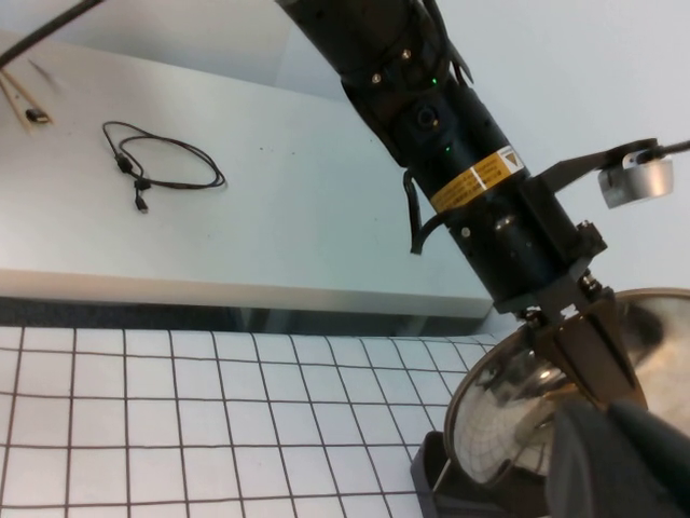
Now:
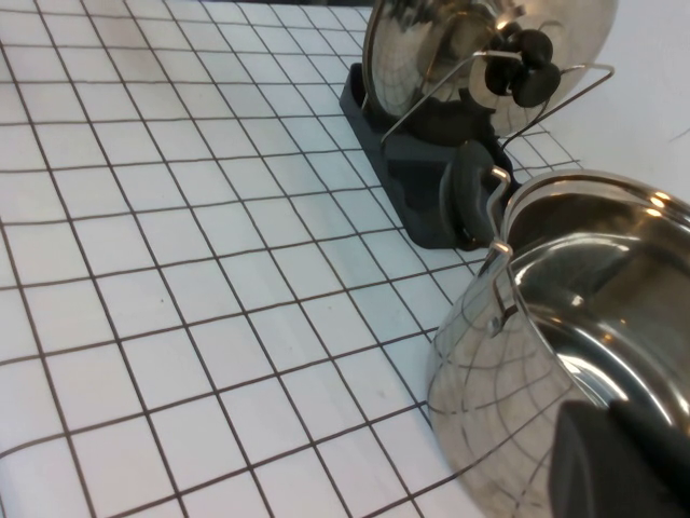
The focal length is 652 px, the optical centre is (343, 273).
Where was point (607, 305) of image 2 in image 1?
out of view
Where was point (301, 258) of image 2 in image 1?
out of view
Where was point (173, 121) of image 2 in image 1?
[220, 501]
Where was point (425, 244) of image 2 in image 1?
out of view
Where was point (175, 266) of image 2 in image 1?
out of view
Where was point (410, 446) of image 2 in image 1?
out of view
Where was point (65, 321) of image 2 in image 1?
out of view
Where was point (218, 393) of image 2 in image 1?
out of view
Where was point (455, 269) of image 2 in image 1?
out of view
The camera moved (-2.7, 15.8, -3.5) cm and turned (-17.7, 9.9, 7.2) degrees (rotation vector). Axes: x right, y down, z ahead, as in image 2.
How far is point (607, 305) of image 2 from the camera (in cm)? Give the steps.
Match in image 1: out of view, so can't triangulate
Depth by eye ≈ 47.8 cm
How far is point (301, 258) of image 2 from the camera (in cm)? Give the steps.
Match in image 1: out of view, so can't triangulate
Depth by eye ≈ 48.8 cm
